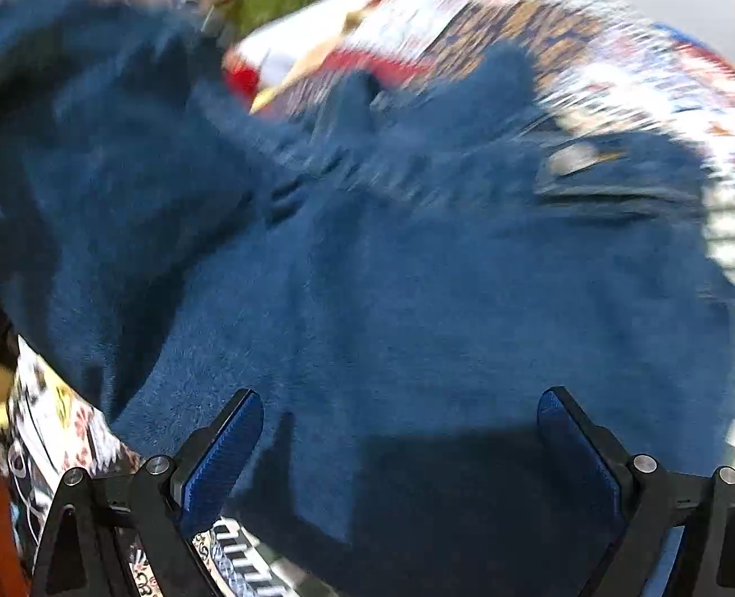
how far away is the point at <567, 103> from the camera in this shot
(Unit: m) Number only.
0.19
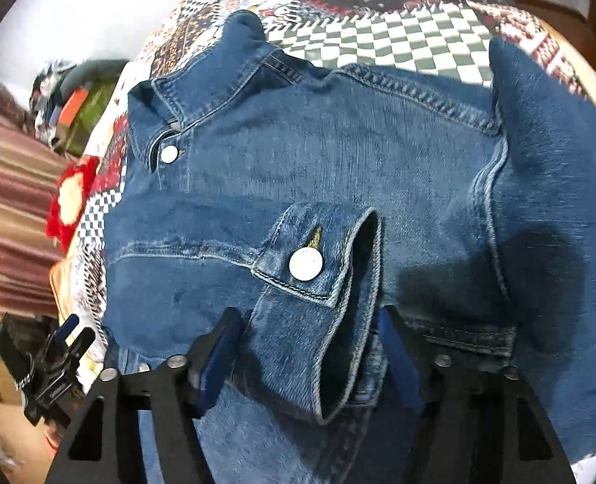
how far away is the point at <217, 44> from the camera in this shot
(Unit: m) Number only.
0.17
